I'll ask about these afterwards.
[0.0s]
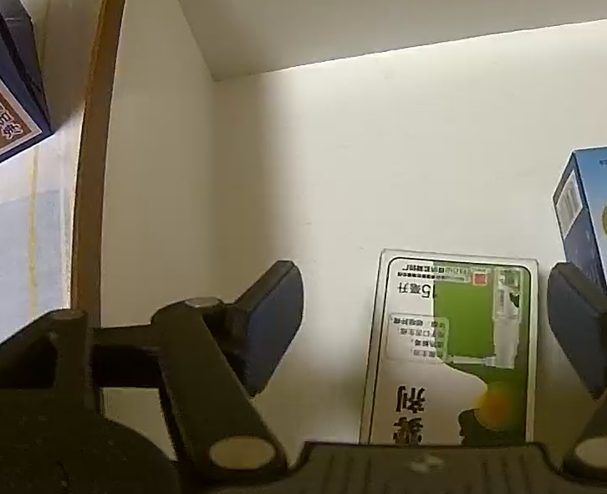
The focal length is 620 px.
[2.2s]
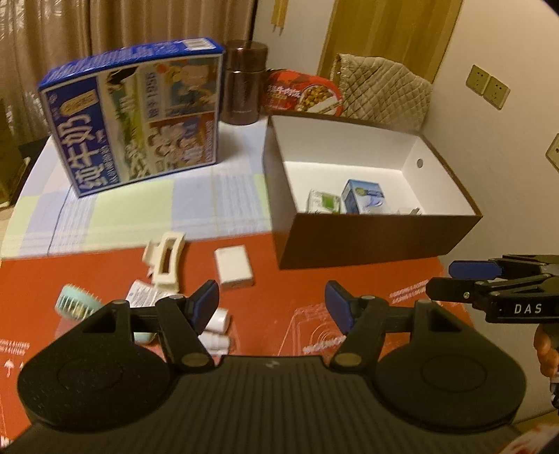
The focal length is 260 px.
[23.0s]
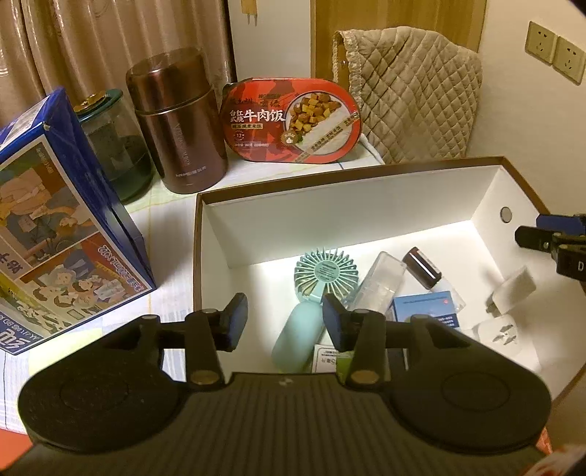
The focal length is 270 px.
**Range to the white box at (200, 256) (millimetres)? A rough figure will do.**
Depth: 182 mm.

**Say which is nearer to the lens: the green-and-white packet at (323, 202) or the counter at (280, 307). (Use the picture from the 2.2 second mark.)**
The counter is nearer the lens.

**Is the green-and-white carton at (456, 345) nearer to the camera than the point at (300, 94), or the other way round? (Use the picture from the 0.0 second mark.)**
That's the green-and-white carton at (456, 345).

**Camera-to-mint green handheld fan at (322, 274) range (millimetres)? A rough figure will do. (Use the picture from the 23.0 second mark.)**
Looks like 254 mm.

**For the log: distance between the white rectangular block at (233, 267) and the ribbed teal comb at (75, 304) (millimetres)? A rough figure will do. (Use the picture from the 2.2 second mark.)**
Straight line: 203 mm.

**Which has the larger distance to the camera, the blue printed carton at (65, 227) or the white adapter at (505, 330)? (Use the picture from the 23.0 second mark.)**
The white adapter is the more distant one.

